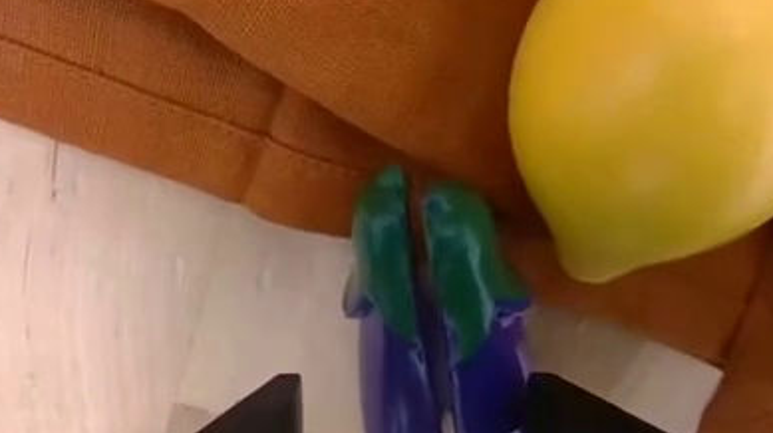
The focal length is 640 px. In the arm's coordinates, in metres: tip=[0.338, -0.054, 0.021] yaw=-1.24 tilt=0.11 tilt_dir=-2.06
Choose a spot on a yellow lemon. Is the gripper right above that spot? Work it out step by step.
Yellow lemon: at (692, 66)
Spot straight below the gripper: (424, 400)
Gap right in the image ≈ 0.031 m
Gap up in the image ≈ 0.055 m
Image right, in the arm's axes = (cos(yaw), sin(yaw)) = (cos(-1.24), sin(-1.24)) = (0.325, -0.946)
Image up, in the arm's axes = (-sin(yaw), cos(yaw)) = (0.946, 0.325)
Move = gap right * image right + gap up * image up = 0.031 * (0.325, -0.946) + 0.055 * (0.946, 0.325) = (0.062, -0.011) m
Target = tip + move = (0.338, -0.054) + (0.062, -0.011) = (0.400, -0.065) m
Length of the move = sqrt(0.062^2 + (-0.011)^2) = 0.063 m
Lined up (within 0.02 m)? 0.063 >= 0.02, so no
